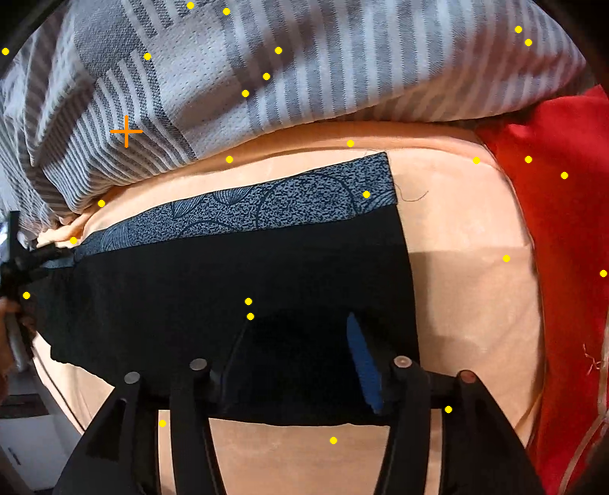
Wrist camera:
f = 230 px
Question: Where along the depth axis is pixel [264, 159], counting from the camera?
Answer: Depth: 16.3 cm.

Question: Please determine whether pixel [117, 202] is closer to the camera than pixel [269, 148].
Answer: nope

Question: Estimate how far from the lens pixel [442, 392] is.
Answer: Roughly 6.3 cm from the viewpoint.

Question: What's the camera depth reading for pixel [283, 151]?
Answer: Maybe 15.8 cm.

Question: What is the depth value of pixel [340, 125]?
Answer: I'd estimate 14.8 cm.

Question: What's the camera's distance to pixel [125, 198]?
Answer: It's roughly 20.7 cm from the lens.

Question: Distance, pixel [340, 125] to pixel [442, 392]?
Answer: Around 17.1 cm.

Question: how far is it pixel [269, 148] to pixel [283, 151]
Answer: About 1.2 cm.

